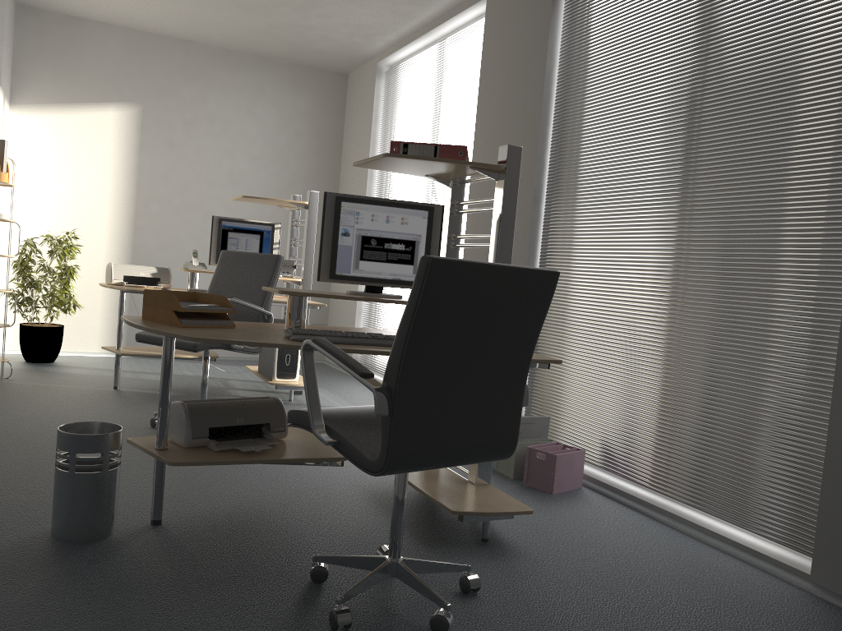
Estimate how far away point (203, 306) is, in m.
2.733
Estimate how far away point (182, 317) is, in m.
2.781
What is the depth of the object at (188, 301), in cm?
280.8
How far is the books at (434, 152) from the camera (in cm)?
315.7
